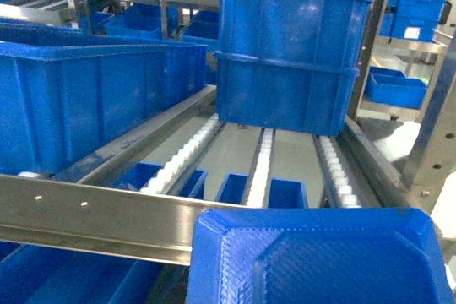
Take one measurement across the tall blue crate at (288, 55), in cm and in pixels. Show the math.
Physical span ≈ 32.5 cm
Edge pixels: (217, 44), (356, 66)
Apparent span = sqrt((356 - 217)^2 + (66 - 44)^2) = 141 px
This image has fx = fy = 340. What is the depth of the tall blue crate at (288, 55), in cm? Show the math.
Depth = focal length * physical span / apparent span = 340 * 32.5 / 141 = 78.4 cm
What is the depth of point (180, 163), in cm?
58.6
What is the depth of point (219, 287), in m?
0.06
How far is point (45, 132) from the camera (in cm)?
44.9
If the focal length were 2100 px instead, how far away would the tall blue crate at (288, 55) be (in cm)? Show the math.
Depth = focal length * physical span / apparent span = 2100 * 32.5 / 141 = 484.0 cm
